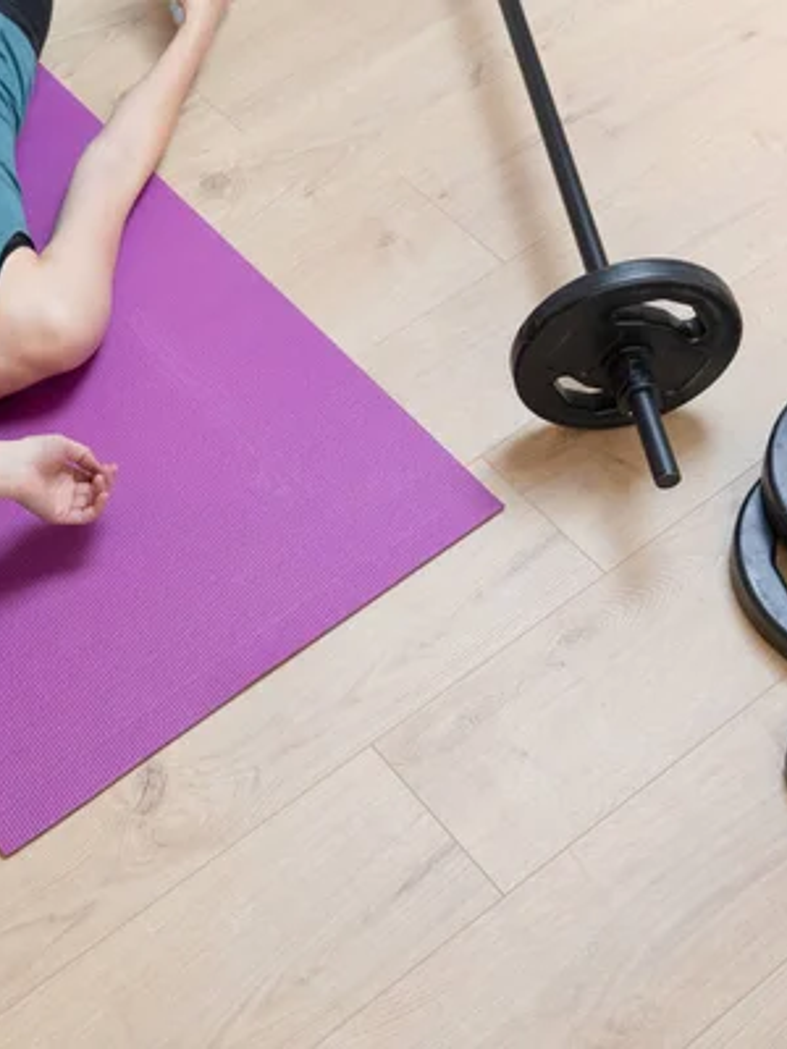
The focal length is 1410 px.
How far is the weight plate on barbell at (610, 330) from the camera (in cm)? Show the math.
Opposite edges: (512, 378), (739, 308)
Real size ≈ 20.9 cm
Size in the image = √((739 - 512)² + (378 - 308)²) = 238 px
Distance from the camera = focal length × real size / size in the image = 1410 × 20.9 / 238 = 123.8 cm
